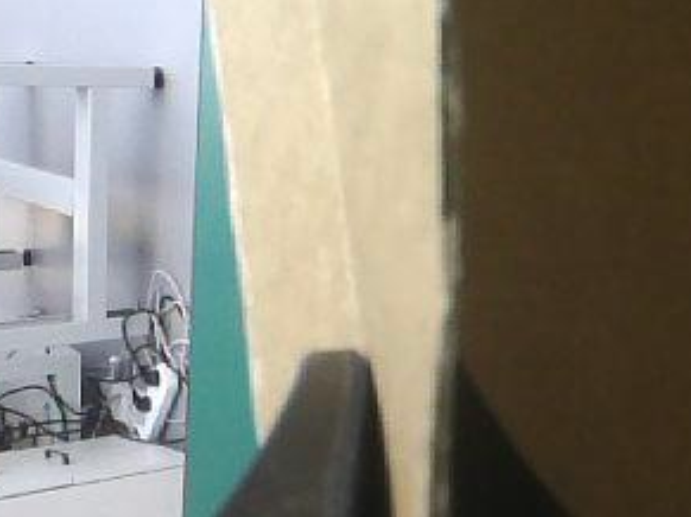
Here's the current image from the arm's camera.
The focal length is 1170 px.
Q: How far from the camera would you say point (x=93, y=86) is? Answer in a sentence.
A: The distance from the camera to point (x=93, y=86) is 261cm.
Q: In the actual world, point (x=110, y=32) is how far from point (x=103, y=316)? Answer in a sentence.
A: A string stretched from point (x=110, y=32) to point (x=103, y=316) would measure 66cm.
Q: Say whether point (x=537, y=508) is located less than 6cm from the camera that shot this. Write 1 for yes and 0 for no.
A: 0
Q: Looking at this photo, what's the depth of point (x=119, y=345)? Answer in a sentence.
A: Measured from the camera, point (x=119, y=345) is 273cm away.
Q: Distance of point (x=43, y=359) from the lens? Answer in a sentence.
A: The distance between the lens and point (x=43, y=359) is 281cm.
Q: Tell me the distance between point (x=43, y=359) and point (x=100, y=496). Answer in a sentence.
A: A straight line from point (x=43, y=359) to point (x=100, y=496) would be 53cm long.
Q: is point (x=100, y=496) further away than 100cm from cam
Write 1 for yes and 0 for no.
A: 1
